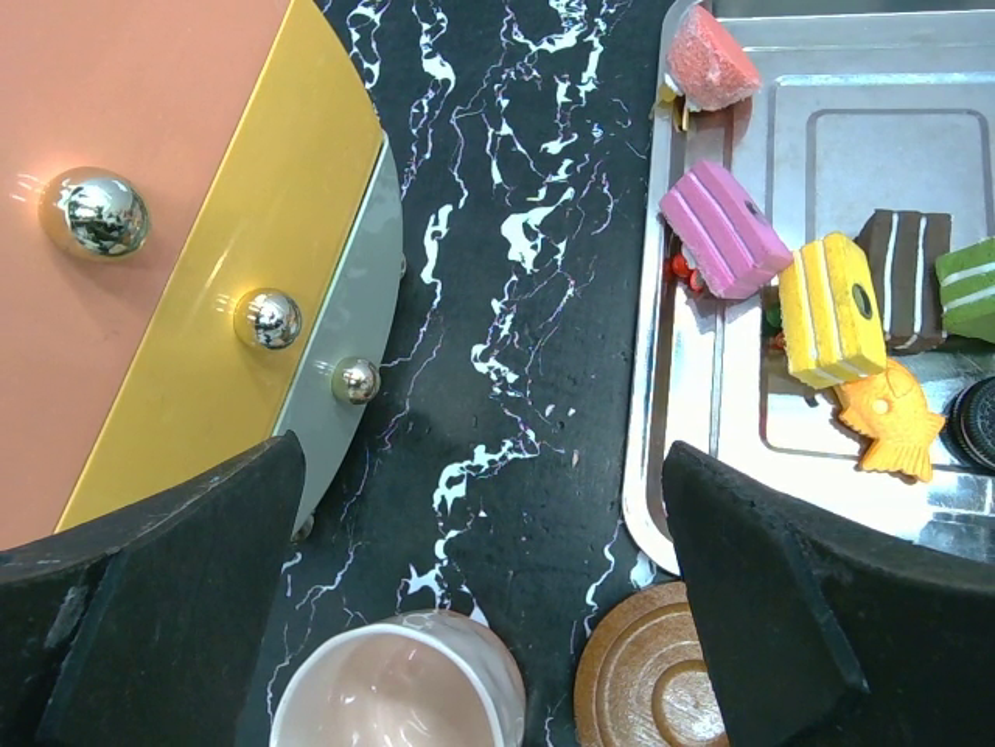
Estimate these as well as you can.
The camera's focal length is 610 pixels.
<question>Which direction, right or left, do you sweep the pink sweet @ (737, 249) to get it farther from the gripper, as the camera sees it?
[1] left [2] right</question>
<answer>2</answer>
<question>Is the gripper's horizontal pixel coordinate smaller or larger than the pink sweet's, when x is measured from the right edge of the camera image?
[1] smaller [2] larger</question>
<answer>2</answer>
